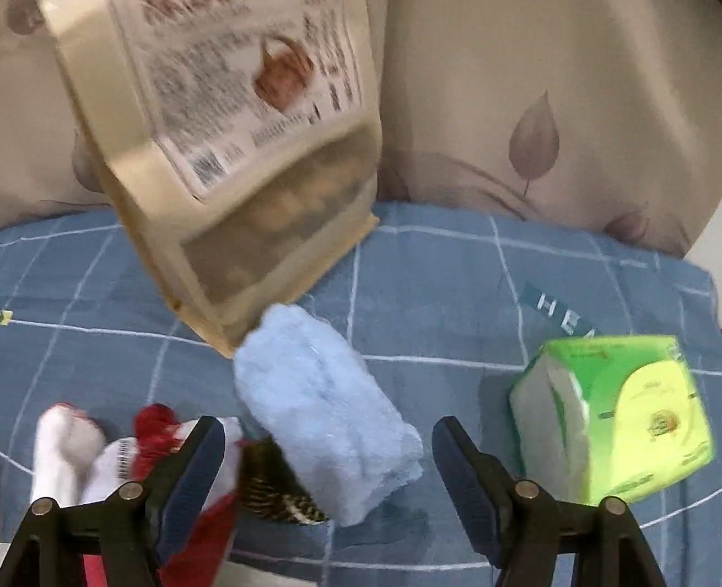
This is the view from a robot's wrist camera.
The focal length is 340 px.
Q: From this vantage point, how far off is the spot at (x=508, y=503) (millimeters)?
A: Approximately 66 mm
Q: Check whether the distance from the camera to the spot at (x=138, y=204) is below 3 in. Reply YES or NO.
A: NO
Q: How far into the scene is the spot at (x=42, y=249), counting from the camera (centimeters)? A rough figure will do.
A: Approximately 27 cm
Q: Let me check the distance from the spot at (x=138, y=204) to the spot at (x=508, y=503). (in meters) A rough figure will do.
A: Approximately 0.16 m
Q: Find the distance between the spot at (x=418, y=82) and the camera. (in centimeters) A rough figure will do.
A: Approximately 23 cm
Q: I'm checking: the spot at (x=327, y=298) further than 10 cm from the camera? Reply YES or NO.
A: YES
